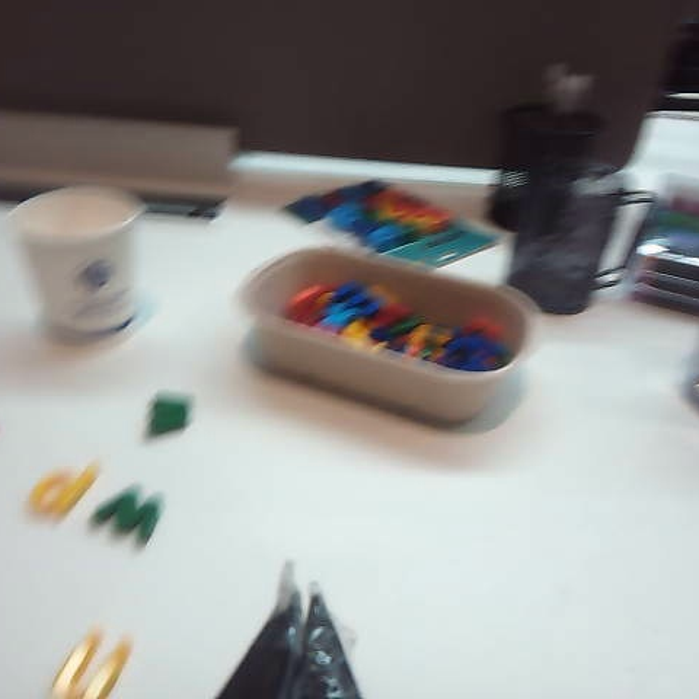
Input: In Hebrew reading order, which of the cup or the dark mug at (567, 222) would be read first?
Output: The dark mug
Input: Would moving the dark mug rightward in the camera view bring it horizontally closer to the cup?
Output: No
